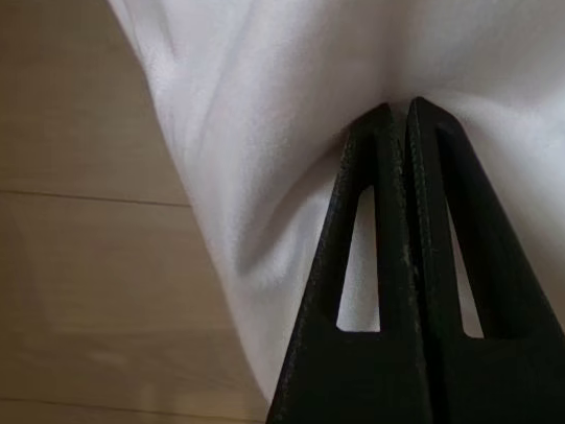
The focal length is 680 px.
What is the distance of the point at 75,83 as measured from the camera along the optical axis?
65.4 cm

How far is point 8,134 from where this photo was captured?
667 millimetres

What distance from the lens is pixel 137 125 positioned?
65.1cm

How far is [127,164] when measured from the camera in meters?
0.657

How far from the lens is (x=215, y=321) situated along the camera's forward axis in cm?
66.3

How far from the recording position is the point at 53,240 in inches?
26.45

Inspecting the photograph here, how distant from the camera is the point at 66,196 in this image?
2.189ft
